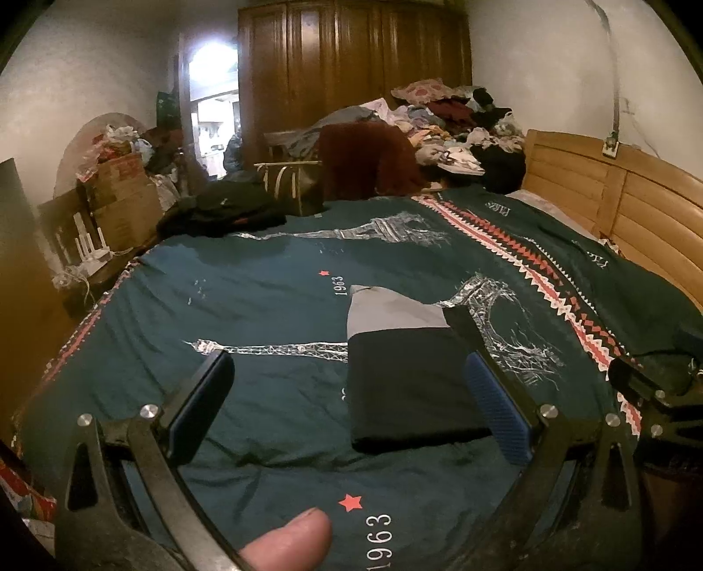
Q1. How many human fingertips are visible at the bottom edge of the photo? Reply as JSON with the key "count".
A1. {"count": 1}

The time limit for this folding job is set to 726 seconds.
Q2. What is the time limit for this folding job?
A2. 726 seconds

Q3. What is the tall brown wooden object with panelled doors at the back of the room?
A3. It is a wooden wardrobe.

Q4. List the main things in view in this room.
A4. Bed, bedspread, folded garment, wardrobe, clothes pile, bag, cardboard boxes, gripper

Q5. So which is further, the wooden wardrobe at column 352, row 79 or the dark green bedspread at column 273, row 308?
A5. wooden wardrobe

